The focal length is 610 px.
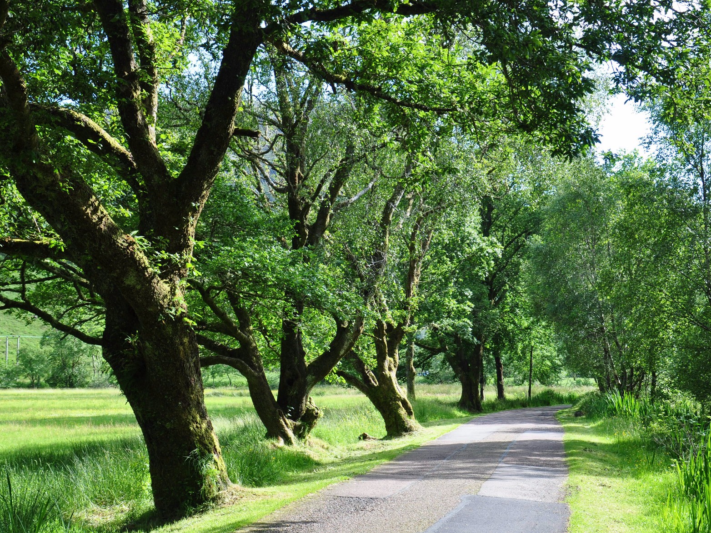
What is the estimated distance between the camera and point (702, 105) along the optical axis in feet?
26.9

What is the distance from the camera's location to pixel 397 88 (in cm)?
933

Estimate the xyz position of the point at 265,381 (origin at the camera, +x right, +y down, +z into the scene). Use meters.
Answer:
(-2.12, 2.69, 14.23)

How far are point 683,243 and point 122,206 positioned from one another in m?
14.1

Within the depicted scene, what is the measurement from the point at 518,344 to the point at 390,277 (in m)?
24.8

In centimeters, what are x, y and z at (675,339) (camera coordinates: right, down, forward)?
(941, 214, 1785)

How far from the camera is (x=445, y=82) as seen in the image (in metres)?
9.93

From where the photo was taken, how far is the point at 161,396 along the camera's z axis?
8243 millimetres

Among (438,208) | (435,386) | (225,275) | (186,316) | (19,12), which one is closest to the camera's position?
(19,12)

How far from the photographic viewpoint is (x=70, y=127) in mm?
7906

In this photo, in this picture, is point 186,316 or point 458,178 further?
point 458,178

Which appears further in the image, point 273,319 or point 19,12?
point 273,319

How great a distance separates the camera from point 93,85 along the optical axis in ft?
27.5

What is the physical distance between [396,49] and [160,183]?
15.4ft

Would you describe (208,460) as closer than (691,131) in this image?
Yes

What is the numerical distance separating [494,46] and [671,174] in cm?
1298

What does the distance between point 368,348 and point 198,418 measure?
11835 mm

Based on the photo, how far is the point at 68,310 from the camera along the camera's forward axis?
43.0 feet

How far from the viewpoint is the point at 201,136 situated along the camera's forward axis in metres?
8.40

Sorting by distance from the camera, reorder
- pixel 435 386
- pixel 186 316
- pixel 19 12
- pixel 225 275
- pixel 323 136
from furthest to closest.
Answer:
pixel 435 386
pixel 323 136
pixel 225 275
pixel 186 316
pixel 19 12

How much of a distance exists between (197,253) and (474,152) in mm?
8301

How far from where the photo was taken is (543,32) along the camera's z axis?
6.43m

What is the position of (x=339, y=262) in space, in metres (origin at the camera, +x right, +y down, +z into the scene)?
(-0.43, -0.10, 16.04)
